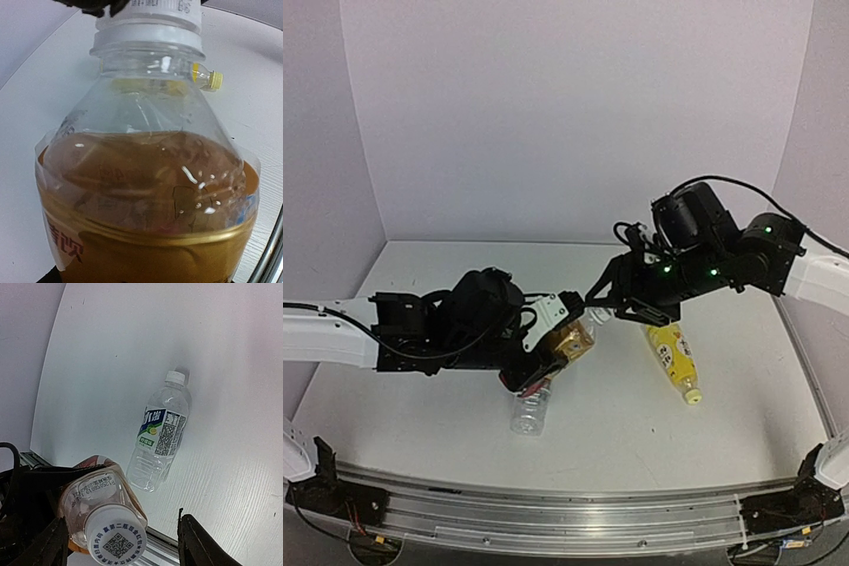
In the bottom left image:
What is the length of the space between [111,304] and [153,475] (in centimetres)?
42.7

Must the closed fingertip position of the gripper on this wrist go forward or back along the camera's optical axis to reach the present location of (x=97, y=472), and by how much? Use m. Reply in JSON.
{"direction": "forward", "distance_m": 0.038}

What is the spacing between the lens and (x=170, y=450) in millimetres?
310

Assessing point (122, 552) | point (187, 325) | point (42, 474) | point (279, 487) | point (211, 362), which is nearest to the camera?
point (122, 552)

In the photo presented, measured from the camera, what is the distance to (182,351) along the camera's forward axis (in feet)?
1.157

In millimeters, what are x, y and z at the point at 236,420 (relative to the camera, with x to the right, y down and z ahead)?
(152, -6, 299)

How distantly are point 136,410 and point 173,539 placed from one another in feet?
0.879

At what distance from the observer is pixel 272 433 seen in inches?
10.50

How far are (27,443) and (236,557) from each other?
0.716 m

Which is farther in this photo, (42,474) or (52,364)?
(52,364)

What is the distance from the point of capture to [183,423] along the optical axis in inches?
12.71

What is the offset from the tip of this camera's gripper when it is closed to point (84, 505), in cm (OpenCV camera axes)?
(-2.6, -0.1, 2.4)

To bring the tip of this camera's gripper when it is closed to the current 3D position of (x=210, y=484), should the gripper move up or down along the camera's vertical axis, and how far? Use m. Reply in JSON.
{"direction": "down", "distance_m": 0.047}

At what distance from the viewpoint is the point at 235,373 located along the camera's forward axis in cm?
30.0

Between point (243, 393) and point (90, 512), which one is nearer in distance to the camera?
point (90, 512)

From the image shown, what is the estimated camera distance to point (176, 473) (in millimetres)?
353

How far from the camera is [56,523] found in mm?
80

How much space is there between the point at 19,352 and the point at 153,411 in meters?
0.536

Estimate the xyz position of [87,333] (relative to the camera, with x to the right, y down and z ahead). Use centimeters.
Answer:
(-14.3, -24.7, 50.1)

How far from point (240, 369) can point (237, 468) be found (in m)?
0.158

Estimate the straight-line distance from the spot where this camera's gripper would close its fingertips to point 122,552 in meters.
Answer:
0.013

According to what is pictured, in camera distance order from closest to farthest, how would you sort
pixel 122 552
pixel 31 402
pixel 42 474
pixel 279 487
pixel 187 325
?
pixel 122 552 → pixel 42 474 → pixel 279 487 → pixel 187 325 → pixel 31 402

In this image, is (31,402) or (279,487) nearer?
(279,487)

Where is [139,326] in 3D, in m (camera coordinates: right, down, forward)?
(-0.001, -0.214, 0.408)

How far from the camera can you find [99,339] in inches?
18.66

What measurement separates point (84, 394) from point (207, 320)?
333mm

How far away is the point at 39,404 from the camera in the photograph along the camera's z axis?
626 millimetres
